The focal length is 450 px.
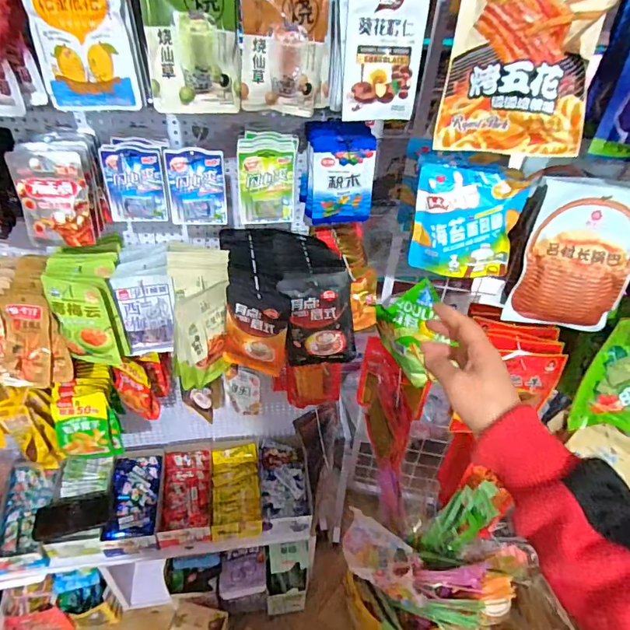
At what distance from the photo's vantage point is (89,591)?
1074 millimetres

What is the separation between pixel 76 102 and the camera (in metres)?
0.555

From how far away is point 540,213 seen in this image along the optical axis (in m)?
0.654

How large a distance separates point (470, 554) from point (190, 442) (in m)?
0.728

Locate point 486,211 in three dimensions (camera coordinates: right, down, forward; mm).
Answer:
(243, -147, 644)

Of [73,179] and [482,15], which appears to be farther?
[73,179]

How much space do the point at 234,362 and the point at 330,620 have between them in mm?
834

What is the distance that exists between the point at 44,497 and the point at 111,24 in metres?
1.029

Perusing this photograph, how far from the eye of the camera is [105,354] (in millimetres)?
768

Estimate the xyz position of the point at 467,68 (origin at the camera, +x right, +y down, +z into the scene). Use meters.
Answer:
(0.184, -0.298, 0.550)

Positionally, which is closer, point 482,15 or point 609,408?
point 482,15

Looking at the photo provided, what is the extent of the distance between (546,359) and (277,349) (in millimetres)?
491

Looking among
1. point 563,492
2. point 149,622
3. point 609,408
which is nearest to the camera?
point 563,492

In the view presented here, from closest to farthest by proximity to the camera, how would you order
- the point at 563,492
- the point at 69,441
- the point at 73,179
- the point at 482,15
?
the point at 563,492
the point at 482,15
the point at 73,179
the point at 69,441

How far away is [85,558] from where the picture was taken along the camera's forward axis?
102.9cm

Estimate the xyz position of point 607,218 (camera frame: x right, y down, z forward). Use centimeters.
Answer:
(40.9, -13.6, 63.6)

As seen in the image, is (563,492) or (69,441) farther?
(69,441)

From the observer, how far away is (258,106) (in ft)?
1.952

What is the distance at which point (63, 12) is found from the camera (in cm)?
49.7

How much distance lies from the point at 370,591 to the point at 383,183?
41.00 inches

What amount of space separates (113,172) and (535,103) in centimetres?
56.2

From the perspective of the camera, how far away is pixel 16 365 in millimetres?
769

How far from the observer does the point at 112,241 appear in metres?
0.801
